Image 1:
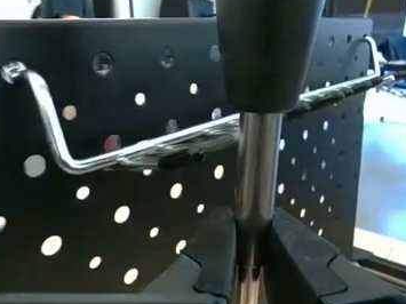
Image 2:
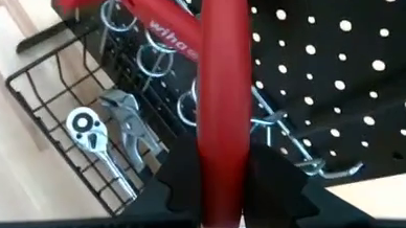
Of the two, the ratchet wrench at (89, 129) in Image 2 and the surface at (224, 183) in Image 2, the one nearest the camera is the surface at (224, 183) in Image 2.
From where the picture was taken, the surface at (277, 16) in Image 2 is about 18 cm away.
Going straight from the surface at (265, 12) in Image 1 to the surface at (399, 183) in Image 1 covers 303 cm.
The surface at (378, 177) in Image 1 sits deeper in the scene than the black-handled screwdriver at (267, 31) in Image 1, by 275 cm.
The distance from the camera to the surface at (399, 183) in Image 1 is 272 cm.
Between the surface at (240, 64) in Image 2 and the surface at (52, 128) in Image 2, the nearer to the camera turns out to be the surface at (240, 64) in Image 2.
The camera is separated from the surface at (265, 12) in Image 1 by 7 cm.
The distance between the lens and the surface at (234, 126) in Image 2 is 9 cm.
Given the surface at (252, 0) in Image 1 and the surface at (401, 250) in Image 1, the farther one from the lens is the surface at (401, 250) in Image 1.
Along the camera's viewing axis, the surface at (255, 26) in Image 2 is 20 cm out.
